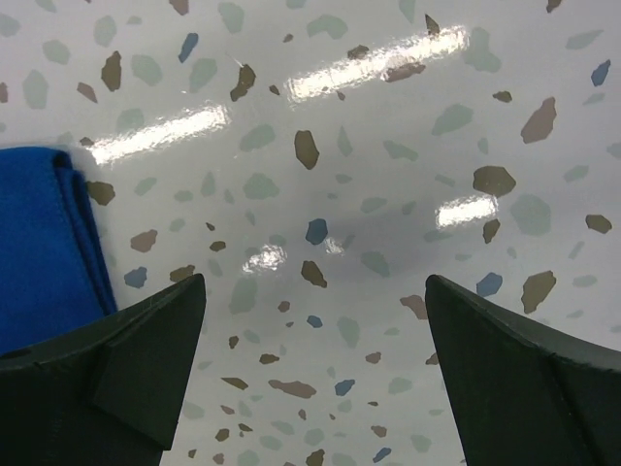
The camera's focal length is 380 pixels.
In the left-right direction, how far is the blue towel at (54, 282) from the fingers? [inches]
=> left by 6.6 in
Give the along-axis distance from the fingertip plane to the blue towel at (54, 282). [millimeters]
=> 52 mm
